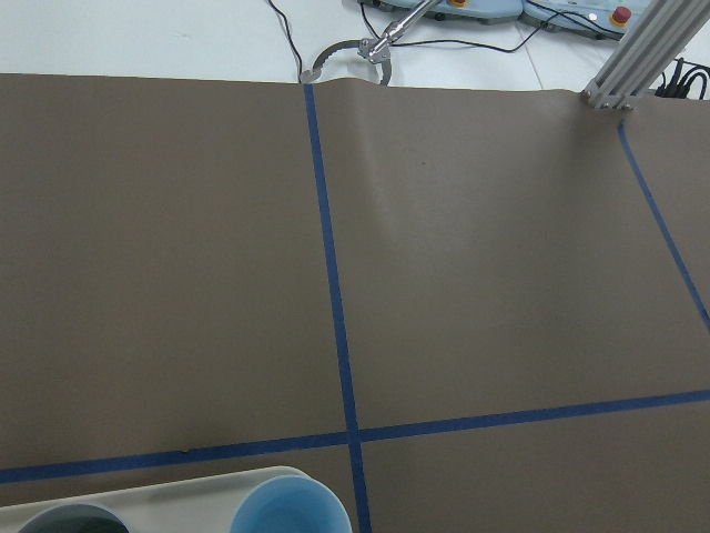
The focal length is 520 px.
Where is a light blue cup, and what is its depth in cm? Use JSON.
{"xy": [290, 504], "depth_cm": 37.7}
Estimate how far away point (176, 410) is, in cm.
41.4
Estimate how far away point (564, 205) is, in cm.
58.7
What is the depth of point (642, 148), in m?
0.657
